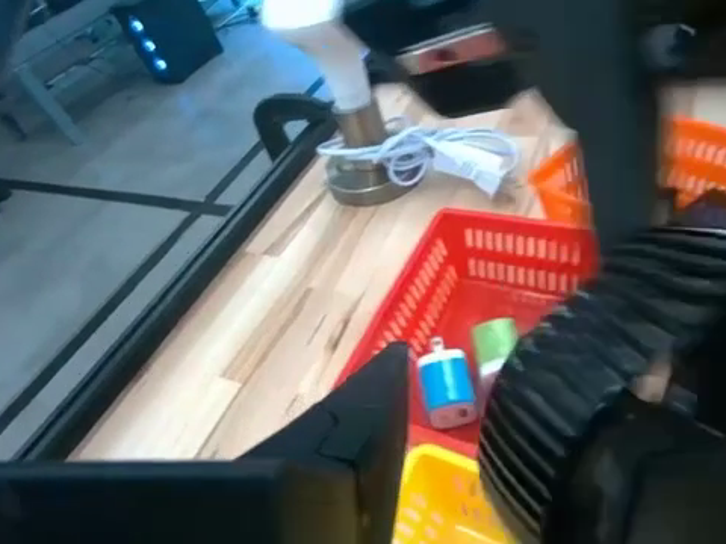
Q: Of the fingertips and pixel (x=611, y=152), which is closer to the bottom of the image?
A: The fingertips are nearer the bottom of the image than pixel (x=611, y=152).
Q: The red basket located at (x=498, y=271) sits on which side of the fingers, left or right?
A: Pretty sure it's right.
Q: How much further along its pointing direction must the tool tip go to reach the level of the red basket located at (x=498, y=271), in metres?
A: It's 0.220 m.
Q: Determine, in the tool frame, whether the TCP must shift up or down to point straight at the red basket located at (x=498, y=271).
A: The gripper should go down.
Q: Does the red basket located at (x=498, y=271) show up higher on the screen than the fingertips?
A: Yes.
